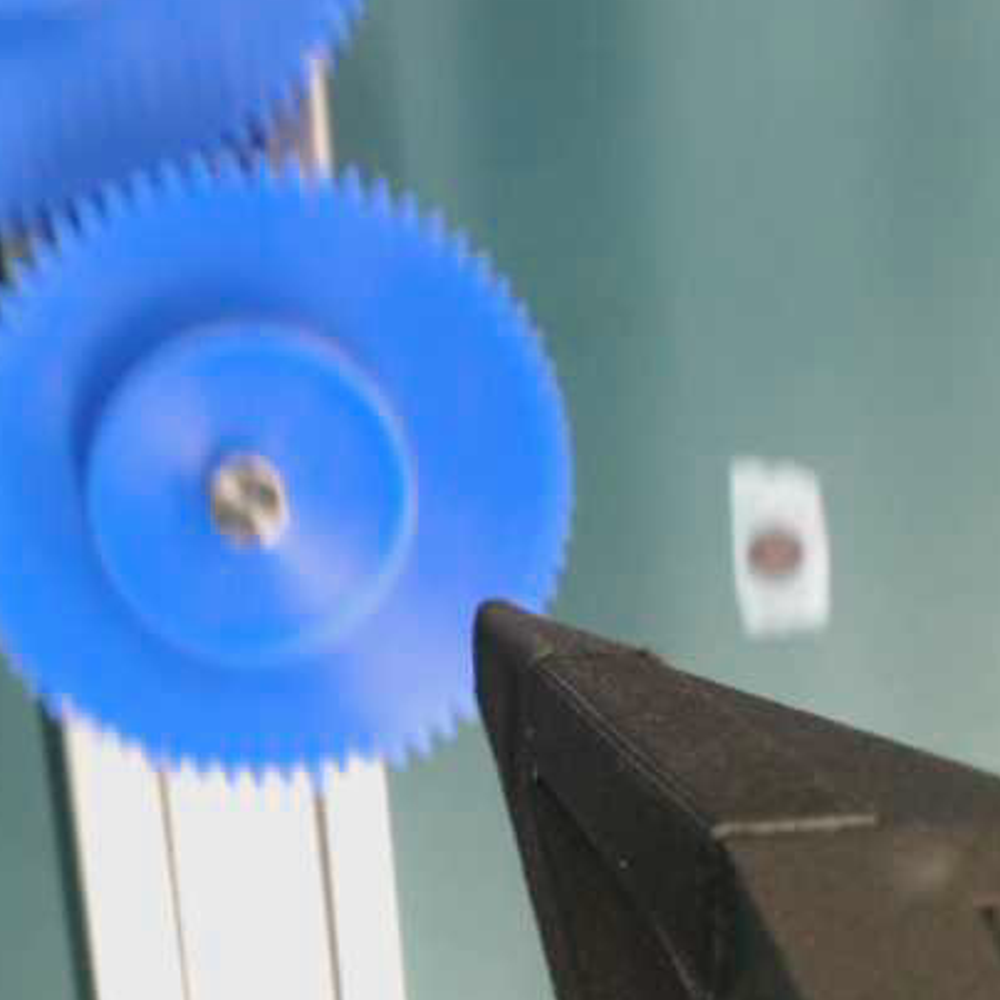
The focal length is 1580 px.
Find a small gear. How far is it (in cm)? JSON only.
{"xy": [258, 469], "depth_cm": 24.6}
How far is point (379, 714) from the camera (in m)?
0.266
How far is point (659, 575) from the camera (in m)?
0.329
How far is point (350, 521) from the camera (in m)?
0.251
